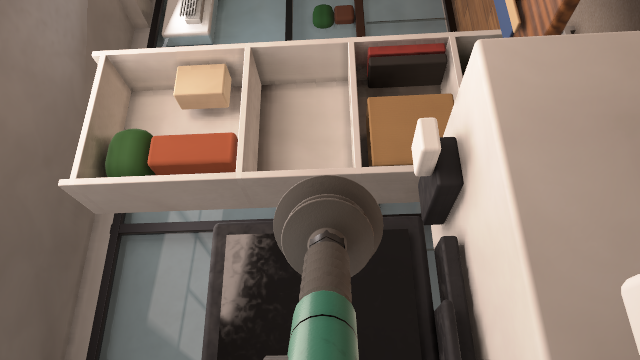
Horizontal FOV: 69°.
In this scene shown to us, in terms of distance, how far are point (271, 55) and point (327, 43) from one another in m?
0.26

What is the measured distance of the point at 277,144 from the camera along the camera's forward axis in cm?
214.9

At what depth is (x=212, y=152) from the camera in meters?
1.93

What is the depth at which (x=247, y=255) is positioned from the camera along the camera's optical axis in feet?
4.21

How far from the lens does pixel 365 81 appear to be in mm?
2277

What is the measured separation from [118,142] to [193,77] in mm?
440

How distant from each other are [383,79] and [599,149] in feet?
4.18

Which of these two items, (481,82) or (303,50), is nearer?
(481,82)

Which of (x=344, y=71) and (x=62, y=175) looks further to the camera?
(x=62, y=175)

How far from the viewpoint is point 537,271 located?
0.82 metres

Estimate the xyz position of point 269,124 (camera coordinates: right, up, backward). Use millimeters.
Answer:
(-240, 263, -2200)

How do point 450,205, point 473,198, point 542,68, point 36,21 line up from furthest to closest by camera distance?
point 36,21, point 450,205, point 473,198, point 542,68

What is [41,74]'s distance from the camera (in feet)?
9.68

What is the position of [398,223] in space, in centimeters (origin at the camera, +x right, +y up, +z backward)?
(22.2, -12.3, -131.2)

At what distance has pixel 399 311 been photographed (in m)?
1.19

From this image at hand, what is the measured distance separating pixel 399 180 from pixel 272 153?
629 mm

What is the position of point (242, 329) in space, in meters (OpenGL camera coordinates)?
(-0.200, -0.385, -1.195)

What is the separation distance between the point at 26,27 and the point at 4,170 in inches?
35.67

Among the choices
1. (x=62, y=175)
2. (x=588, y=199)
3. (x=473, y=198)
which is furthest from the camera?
(x=62, y=175)

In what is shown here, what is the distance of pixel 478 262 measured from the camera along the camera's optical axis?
1.11 m

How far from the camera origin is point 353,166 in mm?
1940

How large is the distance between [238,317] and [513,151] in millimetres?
782
